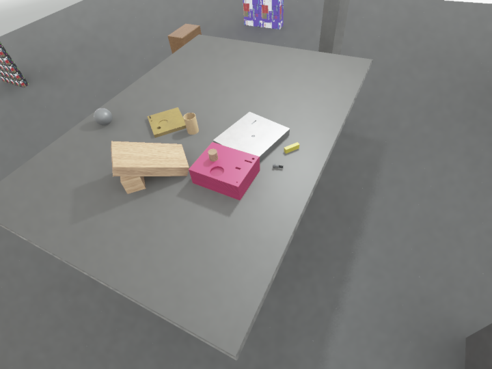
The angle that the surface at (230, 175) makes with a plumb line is 90°.
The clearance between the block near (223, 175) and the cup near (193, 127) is 0.156 metres.
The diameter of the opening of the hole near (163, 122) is 0.037 metres.
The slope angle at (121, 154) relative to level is 22°.
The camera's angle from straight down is 42°.
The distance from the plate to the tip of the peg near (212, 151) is 0.029 metres.
